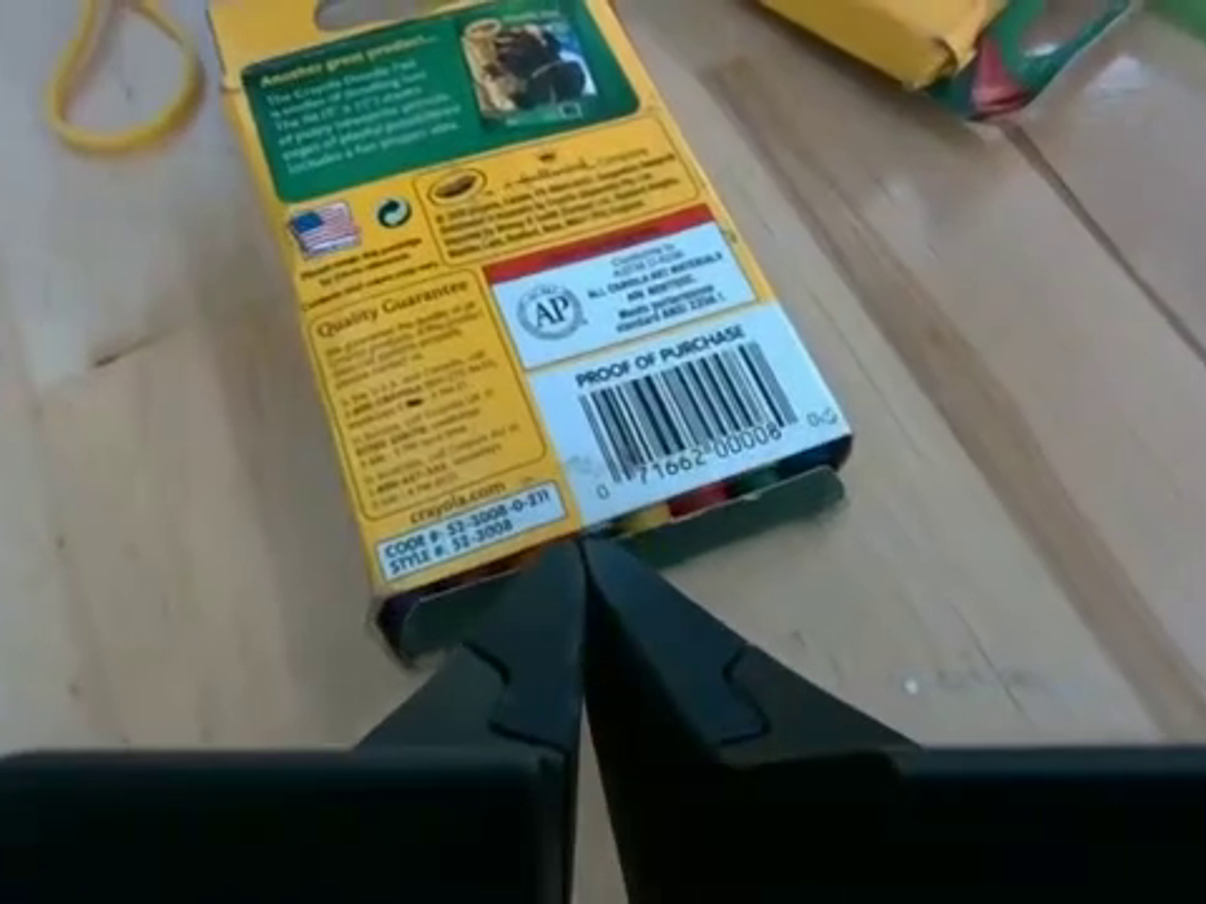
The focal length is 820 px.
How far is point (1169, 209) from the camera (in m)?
0.14
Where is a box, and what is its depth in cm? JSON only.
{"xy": [566, 375], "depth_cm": 11.8}
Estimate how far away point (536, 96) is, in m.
0.14
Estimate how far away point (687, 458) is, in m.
0.11
